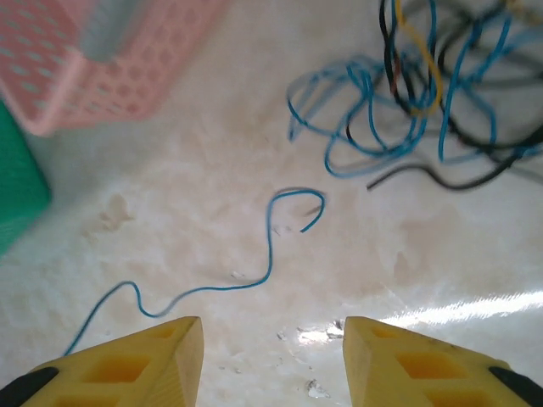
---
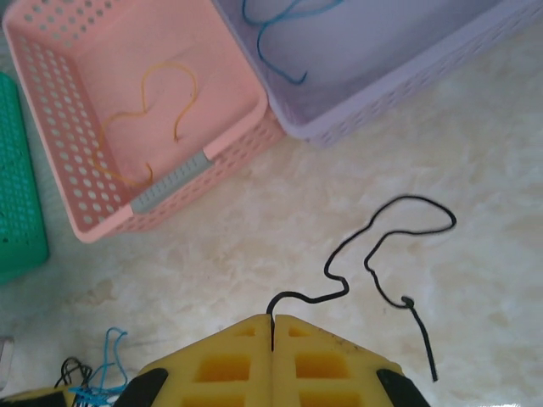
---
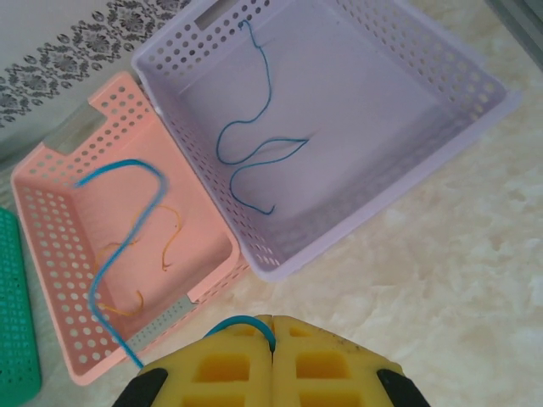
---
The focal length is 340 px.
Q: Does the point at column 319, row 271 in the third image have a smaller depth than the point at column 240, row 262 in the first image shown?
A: no
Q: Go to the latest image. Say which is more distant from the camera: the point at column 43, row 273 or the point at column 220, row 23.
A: the point at column 220, row 23
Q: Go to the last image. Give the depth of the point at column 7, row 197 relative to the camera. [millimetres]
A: 546mm
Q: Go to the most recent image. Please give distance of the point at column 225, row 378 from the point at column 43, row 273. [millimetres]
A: 378mm
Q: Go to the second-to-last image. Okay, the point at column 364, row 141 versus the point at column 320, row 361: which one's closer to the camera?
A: the point at column 320, row 361
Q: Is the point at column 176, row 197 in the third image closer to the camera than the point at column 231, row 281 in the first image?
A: no
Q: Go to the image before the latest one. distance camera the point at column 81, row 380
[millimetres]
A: 375mm
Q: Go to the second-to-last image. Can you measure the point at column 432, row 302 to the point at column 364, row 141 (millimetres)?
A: 148mm
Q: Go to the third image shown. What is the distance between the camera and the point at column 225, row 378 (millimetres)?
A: 73mm
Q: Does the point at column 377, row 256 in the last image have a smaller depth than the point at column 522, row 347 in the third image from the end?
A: no
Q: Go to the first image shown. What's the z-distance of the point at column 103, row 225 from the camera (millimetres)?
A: 301mm
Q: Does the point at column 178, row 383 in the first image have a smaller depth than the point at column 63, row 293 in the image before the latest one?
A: yes
